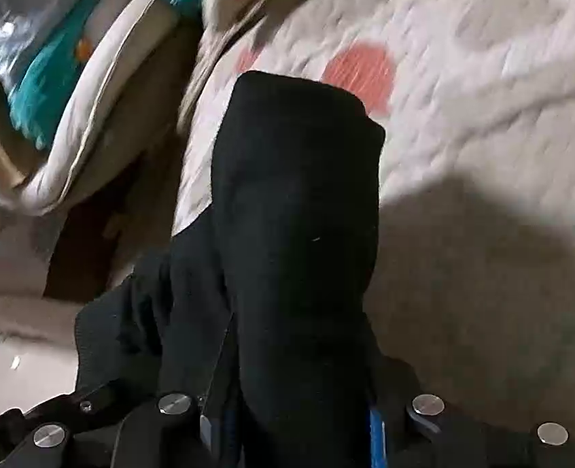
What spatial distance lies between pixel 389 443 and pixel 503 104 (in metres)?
0.184

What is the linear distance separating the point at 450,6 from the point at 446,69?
0.056 meters

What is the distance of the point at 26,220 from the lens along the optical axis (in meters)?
0.973

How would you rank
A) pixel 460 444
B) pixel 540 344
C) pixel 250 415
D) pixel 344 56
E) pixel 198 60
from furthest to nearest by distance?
pixel 198 60 > pixel 344 56 > pixel 540 344 > pixel 250 415 > pixel 460 444

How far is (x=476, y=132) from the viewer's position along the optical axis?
197 millimetres

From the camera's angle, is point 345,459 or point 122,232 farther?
point 122,232

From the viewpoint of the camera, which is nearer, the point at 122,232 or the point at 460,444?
the point at 460,444

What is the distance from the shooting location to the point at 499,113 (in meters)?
0.190

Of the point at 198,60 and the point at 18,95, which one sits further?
the point at 18,95

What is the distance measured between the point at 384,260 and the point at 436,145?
2.68 inches

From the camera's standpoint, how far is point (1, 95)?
24.03 inches

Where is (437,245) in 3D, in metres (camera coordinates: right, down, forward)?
(0.073, 0.006, 0.195)

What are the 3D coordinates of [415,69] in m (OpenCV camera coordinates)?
(0.079, -0.101, 0.235)

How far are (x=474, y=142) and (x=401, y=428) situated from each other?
16.6 cm

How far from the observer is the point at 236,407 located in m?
0.086

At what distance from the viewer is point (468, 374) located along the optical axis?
0.164 metres

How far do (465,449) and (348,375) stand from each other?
0.102 ft

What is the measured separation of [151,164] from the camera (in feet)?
4.043

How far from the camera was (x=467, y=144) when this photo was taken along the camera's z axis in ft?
0.654

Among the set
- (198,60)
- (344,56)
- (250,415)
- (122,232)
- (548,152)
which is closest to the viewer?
(250,415)

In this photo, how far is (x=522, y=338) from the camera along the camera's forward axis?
0.154 meters

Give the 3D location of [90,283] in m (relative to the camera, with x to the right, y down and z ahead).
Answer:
(-0.567, 0.146, 1.100)

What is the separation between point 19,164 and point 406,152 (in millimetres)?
689
